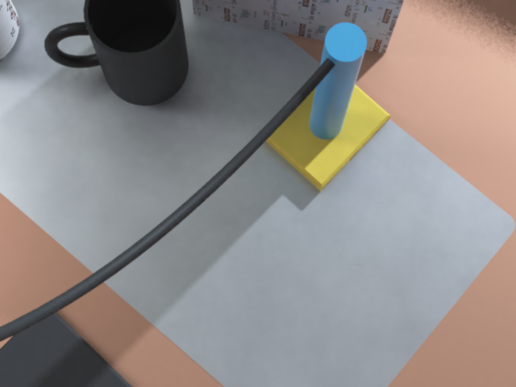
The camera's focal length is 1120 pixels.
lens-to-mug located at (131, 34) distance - 913 mm.
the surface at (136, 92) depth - 870 mm.
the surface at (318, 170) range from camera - 877 mm.
